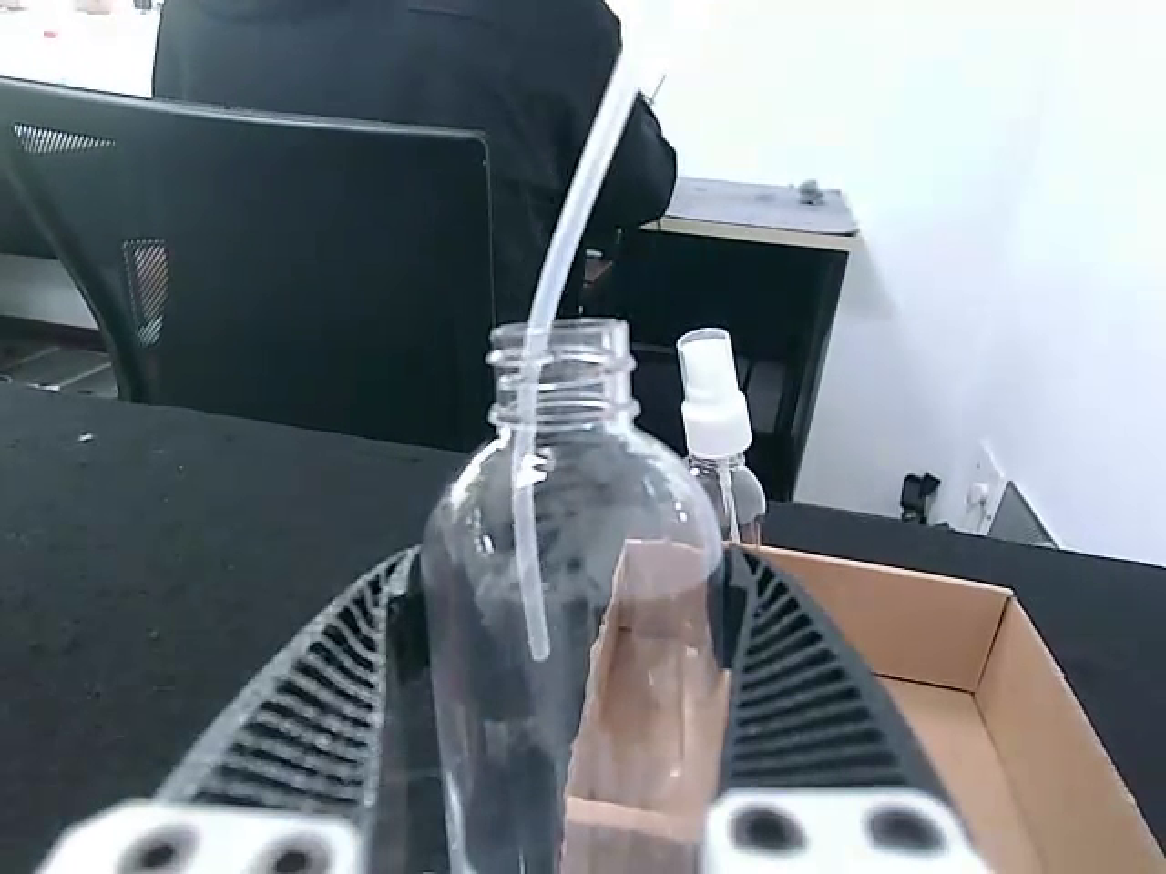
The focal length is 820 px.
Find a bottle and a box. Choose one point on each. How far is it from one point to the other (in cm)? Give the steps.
Bottle: pixel (715, 410), depth ≈ 29.2 cm
Box: pixel (966, 665), depth ≈ 34.2 cm
Gap in the image plane ≈ 15.3 cm
Depth gap = 34.2 - 29.2 = 5.0 cm
Straight-line distance = sqrt(gap in the image plane^2 + depth gap^2) = sqrt(15.3^2 + 5.0^2) = 16.1 cm
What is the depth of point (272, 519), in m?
0.450
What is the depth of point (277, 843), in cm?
7.5
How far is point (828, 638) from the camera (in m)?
0.107
